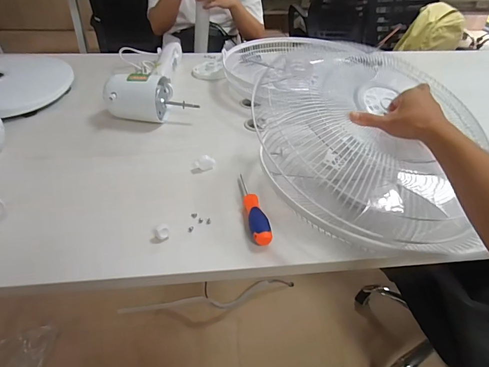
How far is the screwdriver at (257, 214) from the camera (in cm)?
59.4
